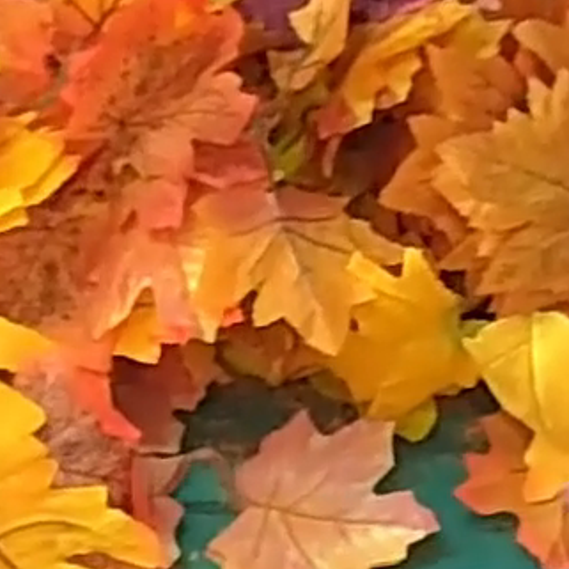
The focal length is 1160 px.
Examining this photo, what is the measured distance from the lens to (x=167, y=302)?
0.450m

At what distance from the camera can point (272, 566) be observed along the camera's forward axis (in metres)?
0.442

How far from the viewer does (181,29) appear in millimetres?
488

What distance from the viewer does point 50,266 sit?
0.485 metres

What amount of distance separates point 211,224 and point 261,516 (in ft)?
0.390

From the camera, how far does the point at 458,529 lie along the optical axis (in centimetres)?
45.0

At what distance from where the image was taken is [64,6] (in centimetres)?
44.7

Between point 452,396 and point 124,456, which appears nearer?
point 124,456

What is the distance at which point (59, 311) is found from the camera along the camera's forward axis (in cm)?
48.3

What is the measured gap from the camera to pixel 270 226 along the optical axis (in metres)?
0.466

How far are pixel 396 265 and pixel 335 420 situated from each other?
0.086 meters

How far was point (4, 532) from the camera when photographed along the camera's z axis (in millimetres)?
426

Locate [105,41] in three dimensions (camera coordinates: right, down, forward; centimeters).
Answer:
(-7.2, -9.7, 47.0)

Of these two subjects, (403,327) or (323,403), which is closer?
(403,327)

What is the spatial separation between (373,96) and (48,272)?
152 millimetres

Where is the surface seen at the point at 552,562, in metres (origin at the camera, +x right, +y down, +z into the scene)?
(0.100, 0.104, 0.431)

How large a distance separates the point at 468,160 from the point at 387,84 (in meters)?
0.058

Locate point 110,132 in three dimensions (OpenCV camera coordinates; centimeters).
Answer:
(-7.4, -6.5, 49.6)

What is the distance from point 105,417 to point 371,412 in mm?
112

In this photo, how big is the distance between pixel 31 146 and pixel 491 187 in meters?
0.184
